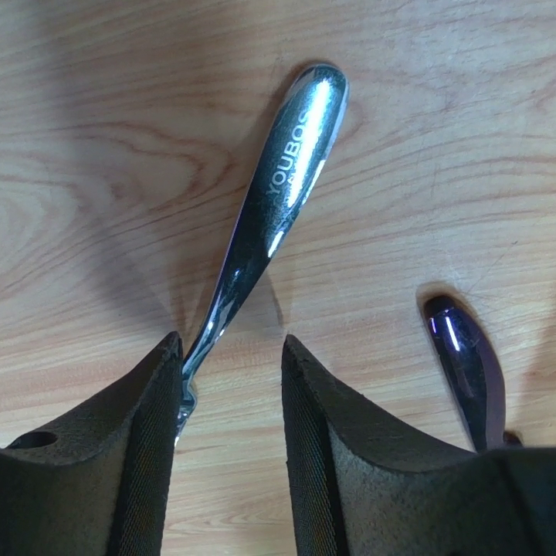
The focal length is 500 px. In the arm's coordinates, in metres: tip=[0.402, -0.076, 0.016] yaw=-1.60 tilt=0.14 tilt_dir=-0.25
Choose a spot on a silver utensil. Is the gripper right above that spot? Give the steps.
Silver utensil: at (314, 105)
Going straight down, the gripper lands at: (231, 331)
Gap right in the picture ≈ 0.017 m
Gap up in the picture ≈ 0.074 m
Picture right, in the arm's axes = (cos(yaw), sin(yaw)) = (cos(-1.60), sin(-1.60)) = (-0.029, -1.000)
Picture up, in the arm's axes = (-sin(yaw), cos(yaw)) = (1.000, -0.029)
Move = gap right × picture right + gap up × picture up = 0.017 × (-0.029, -1.000) + 0.074 × (1.000, -0.029) = (0.074, -0.019) m
Target = tip + move = (0.402, -0.076) + (0.074, -0.019) = (0.476, -0.095) m
Length of the move = √(0.074² + (-0.019)²) = 0.076 m
Lined up (within 0.02 m)? 0.076 ≥ 0.02, so no
